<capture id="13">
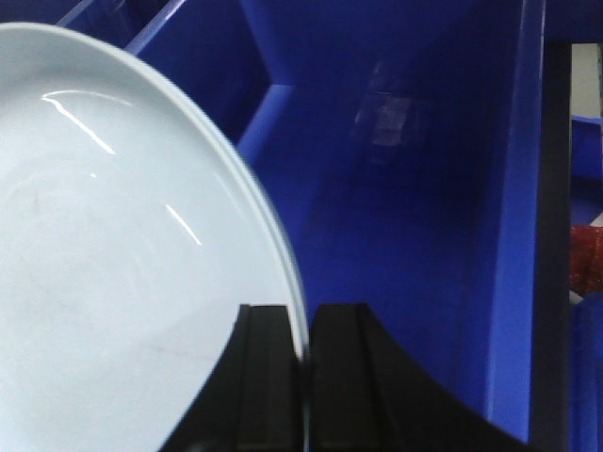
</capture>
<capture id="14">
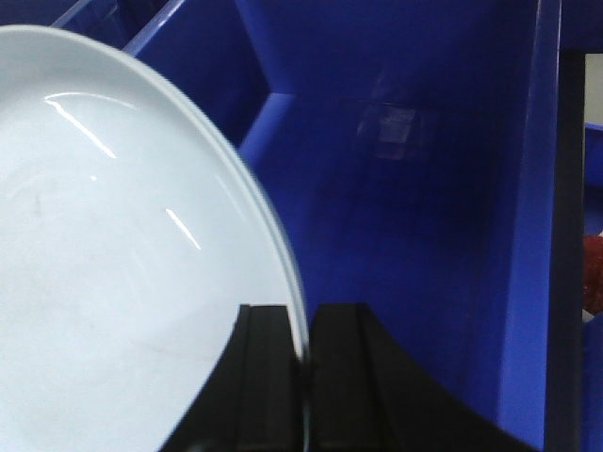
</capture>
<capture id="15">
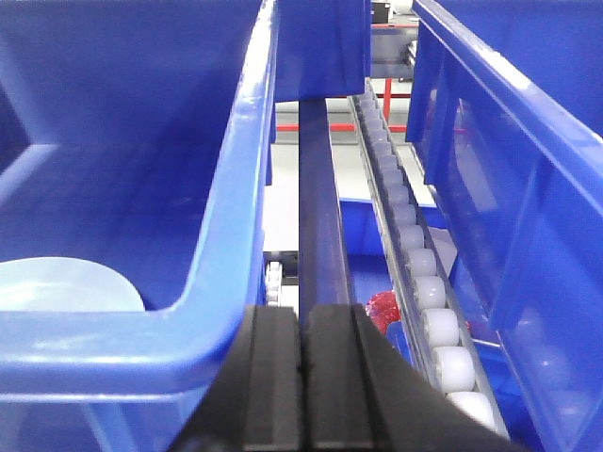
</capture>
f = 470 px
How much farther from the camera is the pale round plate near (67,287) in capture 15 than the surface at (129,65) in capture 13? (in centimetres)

23.3

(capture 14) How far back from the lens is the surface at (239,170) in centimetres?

11.5

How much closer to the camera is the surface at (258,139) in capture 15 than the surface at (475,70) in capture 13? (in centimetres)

32.7

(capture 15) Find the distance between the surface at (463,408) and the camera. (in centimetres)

32.1

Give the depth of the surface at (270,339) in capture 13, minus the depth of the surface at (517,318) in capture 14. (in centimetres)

-11.8

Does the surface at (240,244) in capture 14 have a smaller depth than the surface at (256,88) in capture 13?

yes

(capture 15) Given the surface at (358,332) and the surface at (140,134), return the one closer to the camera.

surface at (358,332)

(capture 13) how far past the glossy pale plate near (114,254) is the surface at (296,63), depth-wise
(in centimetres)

44.0

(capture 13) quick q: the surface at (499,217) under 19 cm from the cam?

no

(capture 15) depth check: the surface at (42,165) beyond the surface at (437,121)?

yes

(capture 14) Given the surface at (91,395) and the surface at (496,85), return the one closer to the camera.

surface at (91,395)

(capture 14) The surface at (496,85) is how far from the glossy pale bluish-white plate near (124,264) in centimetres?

45.5

